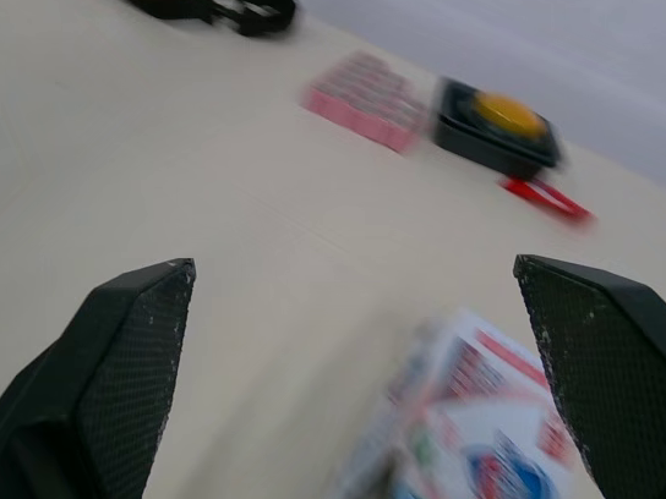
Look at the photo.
**Tell me how far into the scene the point at <365, 124> sits, measured from the camera. (in meters) Use a full sentence.**
The point at <365, 124> is at a depth of 0.370 m.

**Tell me how far into the scene the point at <331, 129> sits, measured from the camera. (in meters) Use a full sentence.**
The point at <331, 129> is at a depth of 0.367 m.

**Tell me how far into the scene the point at <332, 411> sits, measured from the camera. (in meters) Use a full sentence.**
The point at <332, 411> is at a depth of 0.171 m.

**Tell me how far into the scene the point at <398, 396> sits, measured from the camera. (in meters) Use a full sentence.**
The point at <398, 396> is at a depth of 0.180 m.

**Tell me how far into the scene the point at <452, 147> sits, measured from the camera. (in meters) Use a full sentence.**
The point at <452, 147> is at a depth of 0.392 m.

**Tell me how far into the scene the point at <430, 345> sits, measured from the camera. (in meters) Use a full sentence.**
The point at <430, 345> is at a depth of 0.208 m.

**How far away does the point at <481, 169> sit from the point where this was shot (meters)? Use a full sentence.**
Relative to the camera, the point at <481, 169> sits at a depth of 0.389 m.

**What's the length of the vector from the point at <398, 396> to the point at <332, 411> (meters)? Use a full sentence.**
The Euclidean distance from the point at <398, 396> to the point at <332, 411> measures 0.026 m.

